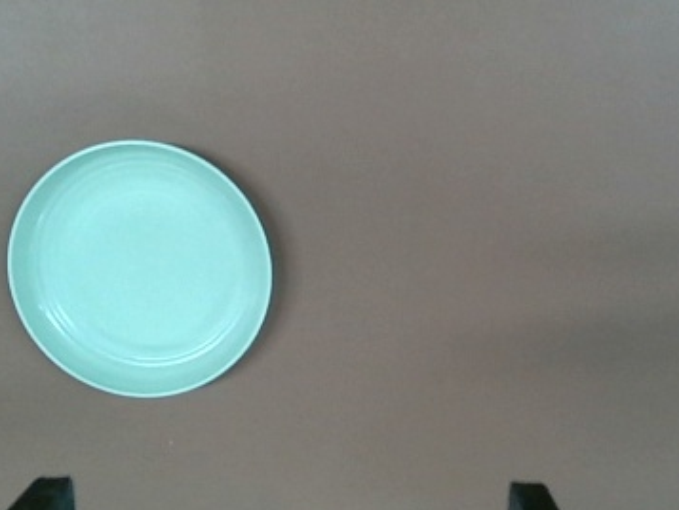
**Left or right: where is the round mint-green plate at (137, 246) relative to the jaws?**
Left

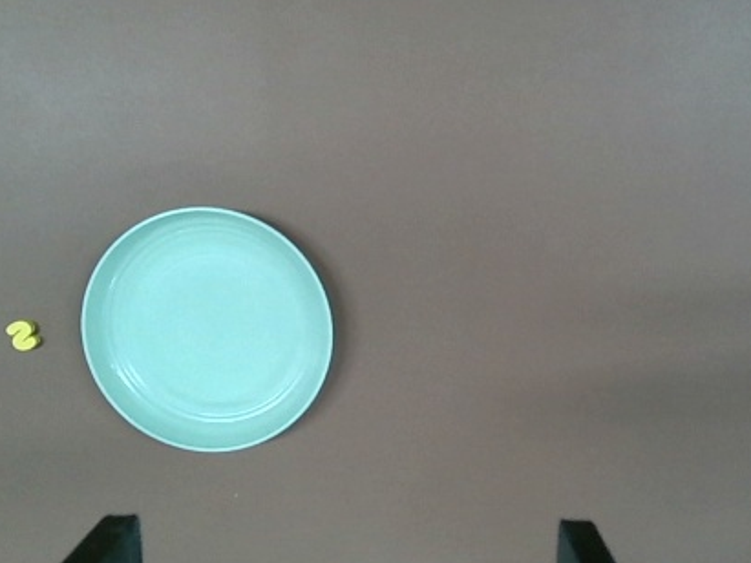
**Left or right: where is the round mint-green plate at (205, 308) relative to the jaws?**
Left

